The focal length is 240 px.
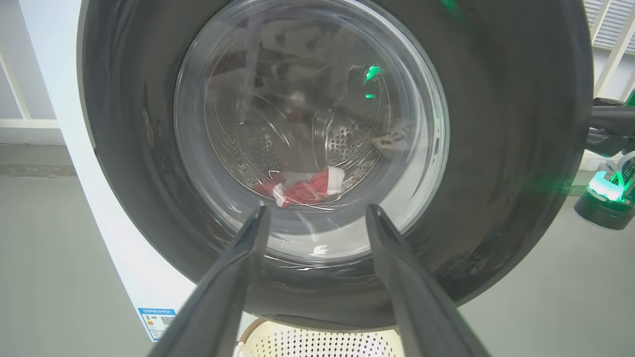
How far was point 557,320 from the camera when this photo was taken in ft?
2.063

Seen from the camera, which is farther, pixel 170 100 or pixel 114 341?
pixel 114 341

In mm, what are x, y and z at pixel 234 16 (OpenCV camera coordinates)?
(-93, -195, 261)

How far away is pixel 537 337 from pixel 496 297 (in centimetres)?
12.9

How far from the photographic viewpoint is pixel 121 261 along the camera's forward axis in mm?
385

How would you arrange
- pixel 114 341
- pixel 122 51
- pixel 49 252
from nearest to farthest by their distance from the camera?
pixel 122 51 → pixel 114 341 → pixel 49 252

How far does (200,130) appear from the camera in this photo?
1.089 ft

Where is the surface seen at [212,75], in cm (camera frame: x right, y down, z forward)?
(-13.4, -14.8, 30.1)

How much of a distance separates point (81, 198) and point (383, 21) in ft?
4.214

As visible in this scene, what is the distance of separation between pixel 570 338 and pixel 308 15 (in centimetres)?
92.9

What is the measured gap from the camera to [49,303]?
57.1cm

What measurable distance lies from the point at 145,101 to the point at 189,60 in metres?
0.070

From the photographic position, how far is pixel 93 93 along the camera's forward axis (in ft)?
0.747

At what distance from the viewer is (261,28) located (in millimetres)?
276

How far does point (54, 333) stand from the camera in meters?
0.511

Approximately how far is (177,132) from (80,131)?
0.369ft

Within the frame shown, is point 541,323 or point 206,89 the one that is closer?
point 206,89

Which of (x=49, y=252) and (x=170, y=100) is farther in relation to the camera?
(x=49, y=252)

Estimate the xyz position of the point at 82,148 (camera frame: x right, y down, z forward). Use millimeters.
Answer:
(-300, -56, 295)

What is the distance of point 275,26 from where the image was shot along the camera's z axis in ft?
0.902

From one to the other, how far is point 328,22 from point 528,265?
40.06 inches

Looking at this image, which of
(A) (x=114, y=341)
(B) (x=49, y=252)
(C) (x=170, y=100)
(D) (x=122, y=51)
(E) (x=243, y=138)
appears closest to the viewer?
(D) (x=122, y=51)

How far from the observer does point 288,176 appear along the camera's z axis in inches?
16.51
